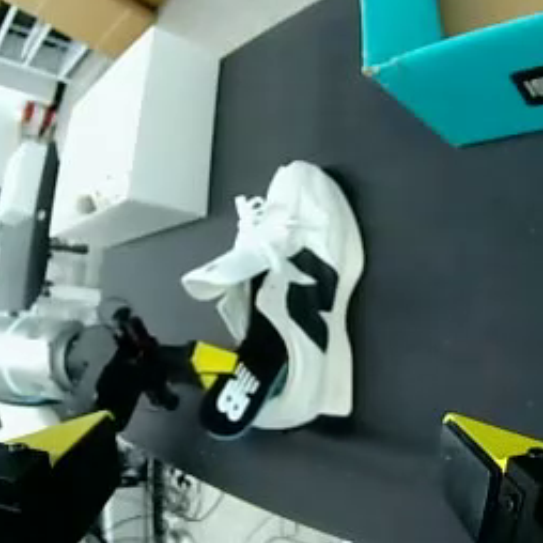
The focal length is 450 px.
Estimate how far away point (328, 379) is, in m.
0.440
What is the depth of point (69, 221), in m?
0.823
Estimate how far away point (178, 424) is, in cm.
67.2
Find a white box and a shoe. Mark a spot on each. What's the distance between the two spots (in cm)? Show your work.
White box: at (137, 133), depth ≈ 61.5 cm
Shoe: at (281, 287), depth ≈ 42.9 cm
Gap across the image ≈ 29.4 cm
Depth gap = 61.5 - 42.9 = 18.6 cm
Distance = √(gap across the image² + depth gap²) = √(29.4² + 18.6²) = 34.8 cm
